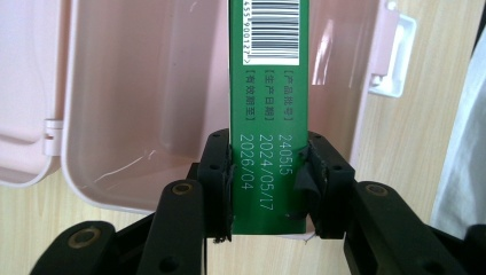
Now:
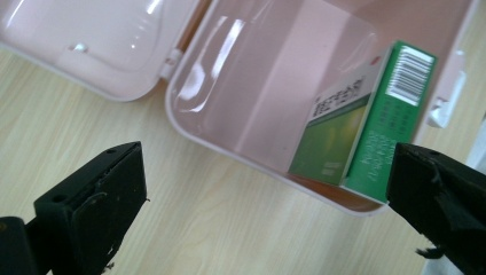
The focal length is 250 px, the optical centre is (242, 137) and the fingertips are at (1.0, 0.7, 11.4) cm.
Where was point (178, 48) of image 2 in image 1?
[54, 118]
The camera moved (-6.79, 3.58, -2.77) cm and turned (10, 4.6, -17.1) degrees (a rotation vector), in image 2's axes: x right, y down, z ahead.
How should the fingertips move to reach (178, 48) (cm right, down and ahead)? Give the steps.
In image 1: (54, 118)
Lens distortion: small
Without the rotation = (54, 118) rotated by (-10, -4.6, 17.1) degrees = (33, 101)
Parallax in x = 33 − 178 = -145 px
Pixels from centre = 33 − 242 = -209 px
Depth = (focal length × move right − pixels from centre × move ahead) / parallax = (250 × (-6.79) − (-209) × (-2.77)) / (-145) = (-1697.5 − 578.93) / (-145) = -2276.43 / (-145) = 15.7 cm
Right of the camera = (x − centre x) × depth / focal length = (178 − 242) × 15.7 / 250 = -4.0 cm
Down from the camera = (y − centre y) × depth / focal length = (48 − 137) × 15.7 / 250 = -5.6 cm
From the fingertips = (right, down, depth) − fingertips = (-4.0, -5.6, 15.7) − (1.0, 0.7, 11.4) = (-5.0, -6.3, 4.3) cm
If I closed now, would that point be between the fingertips? no
